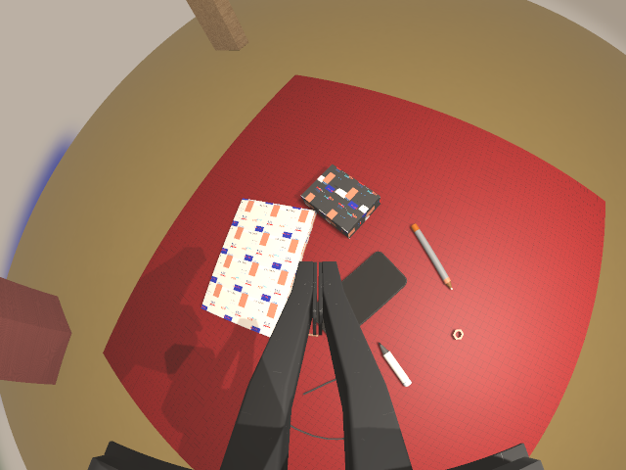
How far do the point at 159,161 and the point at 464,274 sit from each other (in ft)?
6.55

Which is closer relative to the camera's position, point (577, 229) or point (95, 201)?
point (577, 229)

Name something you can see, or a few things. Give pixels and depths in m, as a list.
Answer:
- nut (461, 334): 0.358 m
- marker (395, 366): 0.361 m
- box (341, 200): 0.463 m
- phone (371, 286): 0.422 m
- book (258, 263): 0.480 m

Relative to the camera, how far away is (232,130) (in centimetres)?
159.5

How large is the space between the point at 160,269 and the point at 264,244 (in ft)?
0.90

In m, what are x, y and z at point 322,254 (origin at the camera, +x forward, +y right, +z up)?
(0.470, 0.016, -0.034)

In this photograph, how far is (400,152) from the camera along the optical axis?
510 mm

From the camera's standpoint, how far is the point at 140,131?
1.97 meters

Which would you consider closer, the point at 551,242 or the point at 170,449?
the point at 551,242

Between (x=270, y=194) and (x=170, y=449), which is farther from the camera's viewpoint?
(x=170, y=449)

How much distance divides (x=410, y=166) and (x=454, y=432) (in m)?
0.49

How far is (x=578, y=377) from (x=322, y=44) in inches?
106.96

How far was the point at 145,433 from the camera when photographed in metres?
0.99

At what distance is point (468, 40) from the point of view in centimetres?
150.0

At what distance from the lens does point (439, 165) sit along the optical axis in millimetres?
479

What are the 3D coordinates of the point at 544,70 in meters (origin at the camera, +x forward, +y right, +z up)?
(1.243, 1.830, 1.296)

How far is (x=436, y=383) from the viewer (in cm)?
34.5

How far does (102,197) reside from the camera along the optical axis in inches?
70.12
